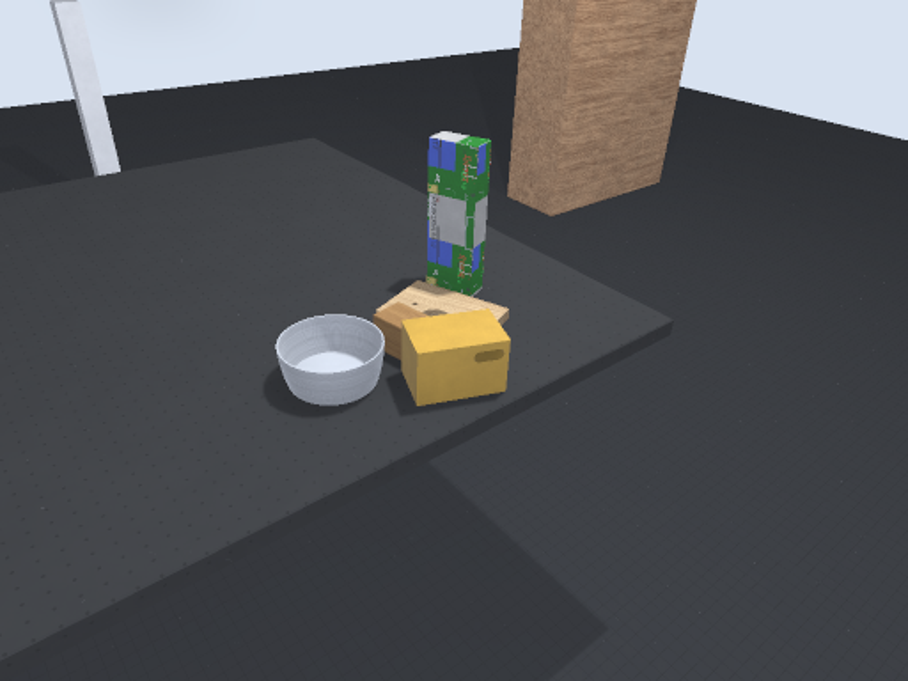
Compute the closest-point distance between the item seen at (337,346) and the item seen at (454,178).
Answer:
about 8.3 in
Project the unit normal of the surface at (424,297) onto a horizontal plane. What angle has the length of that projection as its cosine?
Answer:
about 90°
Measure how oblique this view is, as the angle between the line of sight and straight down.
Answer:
about 57°
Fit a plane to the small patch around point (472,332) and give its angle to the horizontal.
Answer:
about 0°
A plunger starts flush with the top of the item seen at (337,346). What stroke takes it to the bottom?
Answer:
about 2.0 in
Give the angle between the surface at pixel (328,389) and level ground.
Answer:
about 80°
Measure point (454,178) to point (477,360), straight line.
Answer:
about 11.7 in
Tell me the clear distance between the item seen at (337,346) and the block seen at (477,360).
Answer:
about 0.9 in
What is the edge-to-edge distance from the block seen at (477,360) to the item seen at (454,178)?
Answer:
about 6.4 in
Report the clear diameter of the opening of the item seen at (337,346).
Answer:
about 5.1 in
